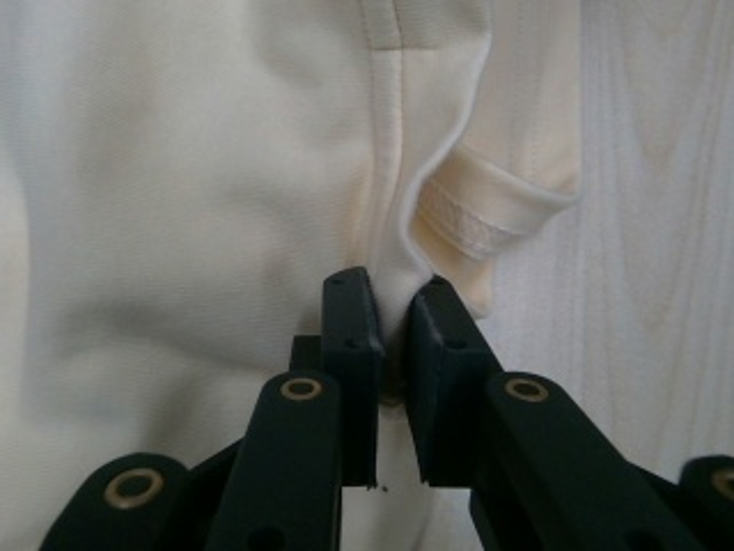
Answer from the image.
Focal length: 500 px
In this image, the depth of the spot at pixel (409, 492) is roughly 93 millimetres.
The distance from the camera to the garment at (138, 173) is 96 millimetres.
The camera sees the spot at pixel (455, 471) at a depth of 79 millimetres.
